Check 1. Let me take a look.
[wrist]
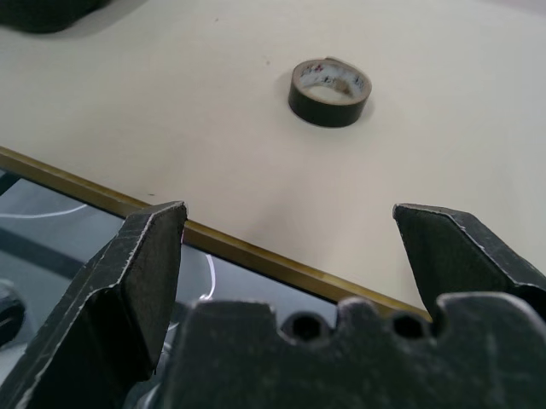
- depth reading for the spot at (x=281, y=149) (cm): 21
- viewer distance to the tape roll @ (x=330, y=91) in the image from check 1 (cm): 24
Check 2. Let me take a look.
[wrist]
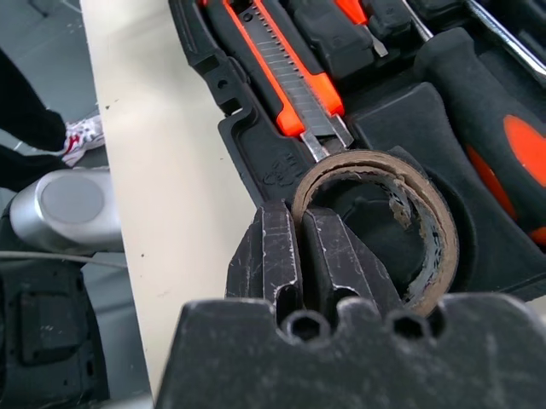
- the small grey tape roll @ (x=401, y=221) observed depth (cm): 11
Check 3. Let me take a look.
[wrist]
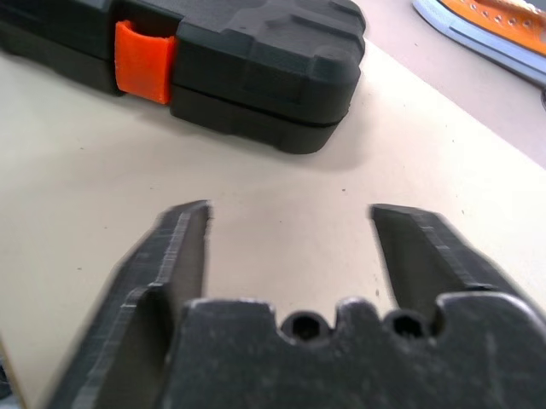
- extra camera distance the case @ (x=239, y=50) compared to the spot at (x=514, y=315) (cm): 12
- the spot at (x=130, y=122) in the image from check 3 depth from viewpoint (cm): 19
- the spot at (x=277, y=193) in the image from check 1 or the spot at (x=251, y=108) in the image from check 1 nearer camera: spot at (x=277, y=193) in the image from check 1
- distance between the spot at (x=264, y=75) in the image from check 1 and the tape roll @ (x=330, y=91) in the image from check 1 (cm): 5
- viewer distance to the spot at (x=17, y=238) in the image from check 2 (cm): 35
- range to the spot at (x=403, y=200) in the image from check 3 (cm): 22
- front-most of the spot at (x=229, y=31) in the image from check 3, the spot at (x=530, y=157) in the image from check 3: spot at (x=229, y=31) in the image from check 3
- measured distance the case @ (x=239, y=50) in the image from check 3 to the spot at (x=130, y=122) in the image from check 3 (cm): 7
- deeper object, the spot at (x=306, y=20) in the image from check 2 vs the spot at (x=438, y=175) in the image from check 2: spot at (x=306, y=20) in the image from check 2
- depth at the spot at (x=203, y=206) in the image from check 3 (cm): 10
